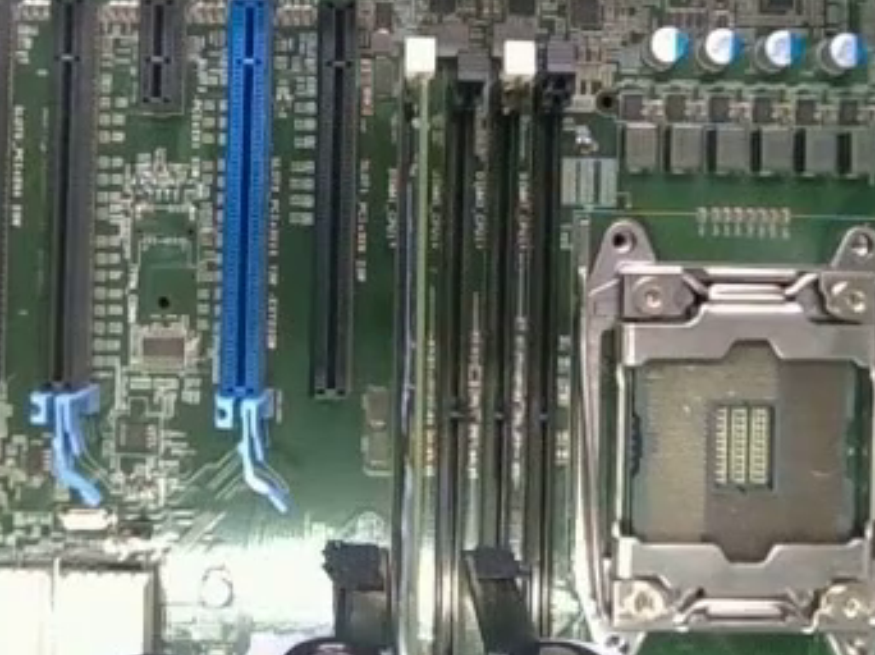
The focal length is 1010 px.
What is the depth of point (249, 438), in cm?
21.9
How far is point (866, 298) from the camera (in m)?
0.23
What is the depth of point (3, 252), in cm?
23.5
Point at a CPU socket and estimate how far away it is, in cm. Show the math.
Position in the image: (748, 500)
Opposite edges: (745, 629), (757, 266)
Apparent size = sqrt((757 - 745)**2 + (629 - 266)**2) = 363 px
Real size ~ 8.4 cm
Depth = focal length * real size / apparent size = 1010 * 8.4 / 363 = 23.4 cm
